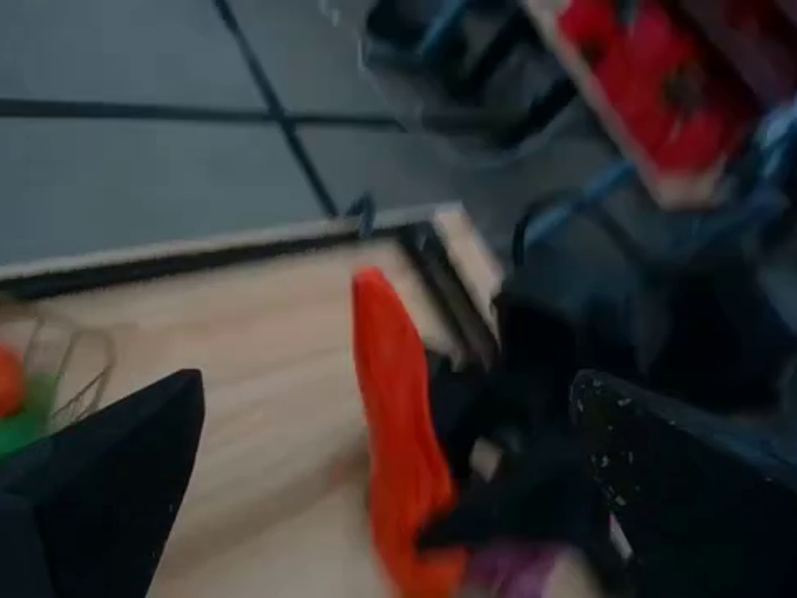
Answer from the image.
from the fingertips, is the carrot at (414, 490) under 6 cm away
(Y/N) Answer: N
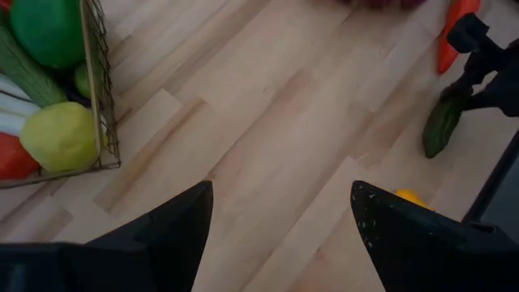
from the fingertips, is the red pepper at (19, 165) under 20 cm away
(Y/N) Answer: N
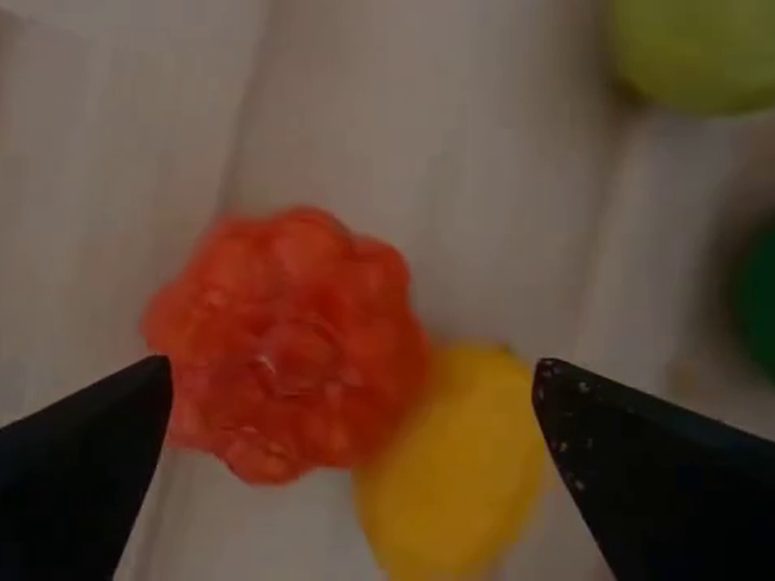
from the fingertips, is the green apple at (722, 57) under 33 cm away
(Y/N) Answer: Y
